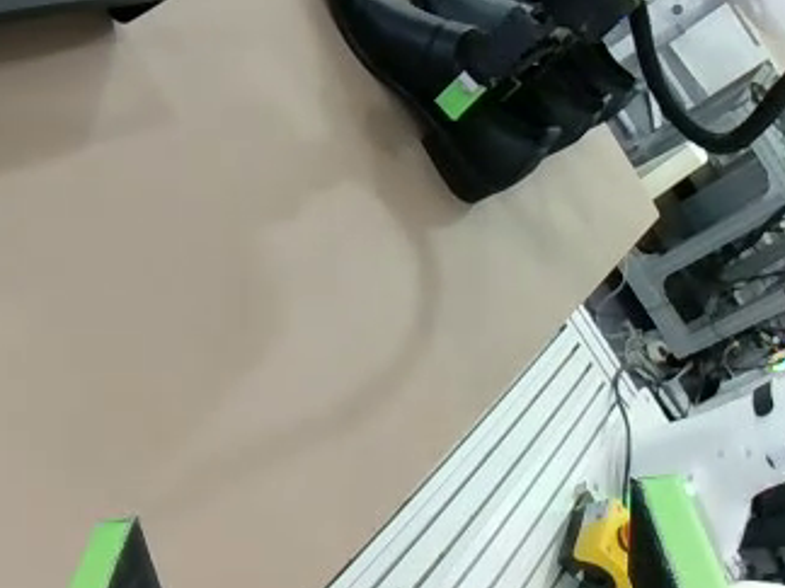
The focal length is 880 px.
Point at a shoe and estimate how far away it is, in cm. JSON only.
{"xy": [485, 148], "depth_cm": 74.5}
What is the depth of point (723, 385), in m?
2.90
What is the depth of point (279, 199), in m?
0.62
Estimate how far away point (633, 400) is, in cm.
109.8
